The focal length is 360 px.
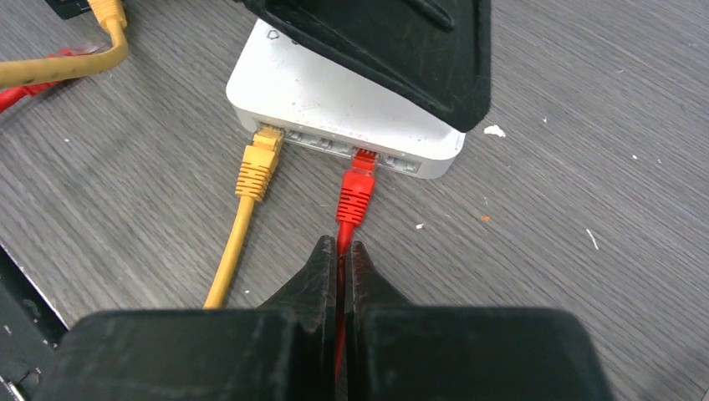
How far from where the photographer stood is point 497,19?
20.1cm

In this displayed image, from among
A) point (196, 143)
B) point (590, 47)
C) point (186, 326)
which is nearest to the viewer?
point (186, 326)

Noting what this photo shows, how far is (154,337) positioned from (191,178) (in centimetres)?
14.3

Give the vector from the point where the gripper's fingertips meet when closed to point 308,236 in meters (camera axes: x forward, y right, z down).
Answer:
(0.006, -0.015, -0.004)

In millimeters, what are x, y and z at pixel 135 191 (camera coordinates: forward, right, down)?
(161, -96, -6)

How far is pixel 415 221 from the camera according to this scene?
0.522 feet

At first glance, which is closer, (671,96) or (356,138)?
(356,138)

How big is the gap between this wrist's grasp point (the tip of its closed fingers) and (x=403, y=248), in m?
0.03

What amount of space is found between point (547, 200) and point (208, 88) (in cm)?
17.2

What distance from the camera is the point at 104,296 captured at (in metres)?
0.14

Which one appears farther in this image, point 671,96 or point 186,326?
point 671,96

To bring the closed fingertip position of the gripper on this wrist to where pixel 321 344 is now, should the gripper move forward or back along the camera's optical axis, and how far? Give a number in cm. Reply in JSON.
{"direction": "back", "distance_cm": 10.0}

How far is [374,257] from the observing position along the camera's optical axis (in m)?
0.15

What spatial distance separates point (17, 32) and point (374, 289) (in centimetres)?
23.7

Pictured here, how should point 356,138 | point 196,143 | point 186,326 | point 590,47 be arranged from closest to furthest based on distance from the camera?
point 186,326
point 356,138
point 196,143
point 590,47

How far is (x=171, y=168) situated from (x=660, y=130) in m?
0.24

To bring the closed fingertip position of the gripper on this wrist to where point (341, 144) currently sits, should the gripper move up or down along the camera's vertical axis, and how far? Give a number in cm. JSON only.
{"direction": "up", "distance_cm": 4.5}

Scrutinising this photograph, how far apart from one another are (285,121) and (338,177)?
0.04 m

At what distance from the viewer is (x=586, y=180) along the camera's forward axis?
0.17 metres

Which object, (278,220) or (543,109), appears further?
(543,109)

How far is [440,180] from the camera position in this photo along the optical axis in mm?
166

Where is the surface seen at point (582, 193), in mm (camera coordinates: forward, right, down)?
(166, 107, -5)

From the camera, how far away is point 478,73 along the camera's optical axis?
110mm

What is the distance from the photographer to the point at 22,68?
0.338 feet

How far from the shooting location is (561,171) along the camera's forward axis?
16.9cm

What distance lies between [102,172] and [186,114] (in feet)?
0.15

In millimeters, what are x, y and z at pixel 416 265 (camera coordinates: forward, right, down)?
(152, 28, 25)
